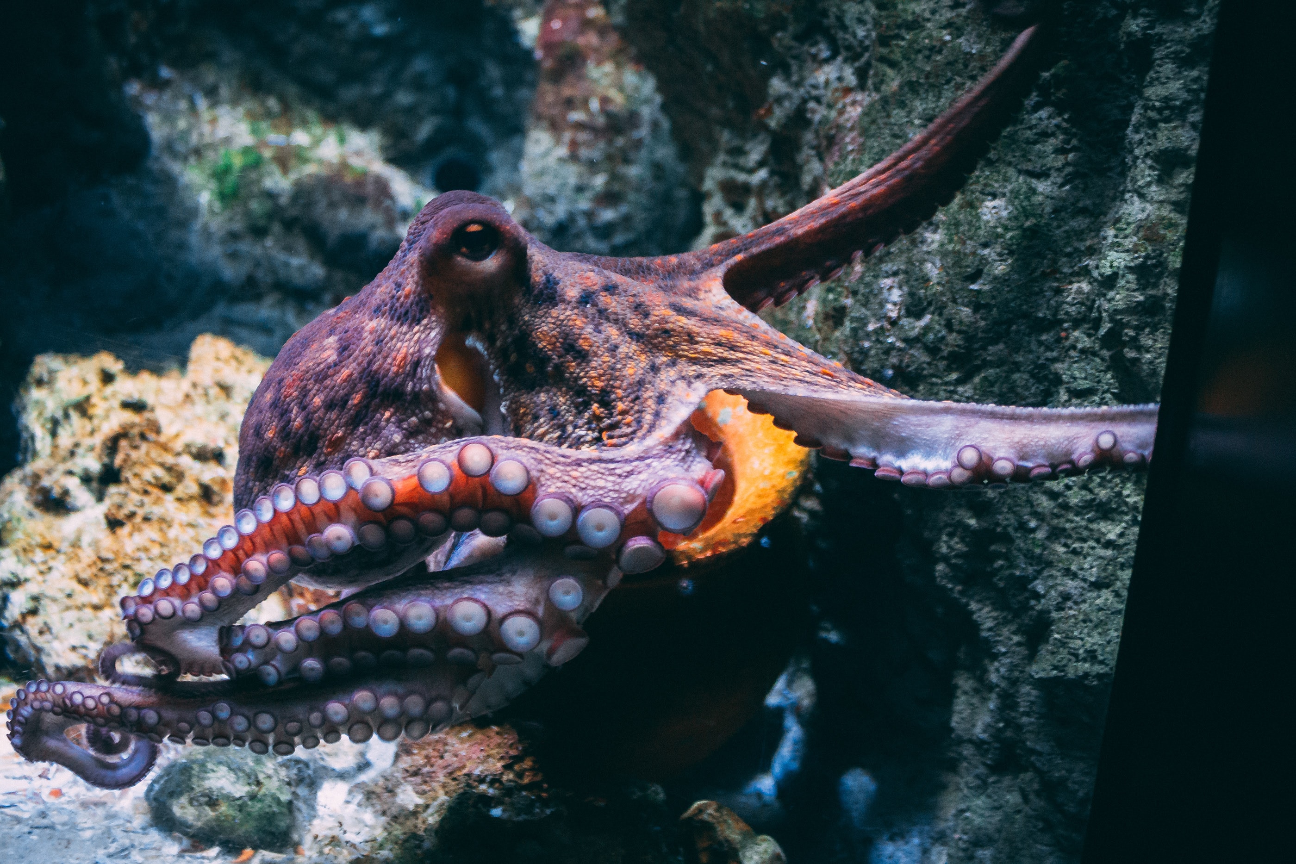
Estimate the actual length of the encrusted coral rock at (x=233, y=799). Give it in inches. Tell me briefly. Measured along its longest side, the encrusted coral rock at (x=233, y=799) is about 3.5 inches.
